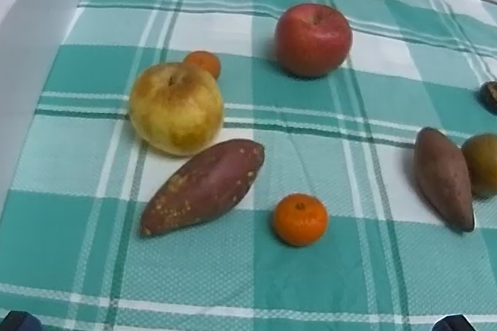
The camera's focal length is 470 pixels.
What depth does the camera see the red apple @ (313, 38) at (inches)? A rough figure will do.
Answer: About 15 inches.
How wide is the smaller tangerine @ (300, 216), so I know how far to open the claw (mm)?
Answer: About 33 millimeters.
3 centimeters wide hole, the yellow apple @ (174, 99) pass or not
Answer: No.
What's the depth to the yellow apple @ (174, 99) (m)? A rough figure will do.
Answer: About 0.30 meters.
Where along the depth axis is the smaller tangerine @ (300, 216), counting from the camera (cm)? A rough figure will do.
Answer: About 28 centimeters.
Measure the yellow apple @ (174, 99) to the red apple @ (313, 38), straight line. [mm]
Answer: About 144 millimeters.
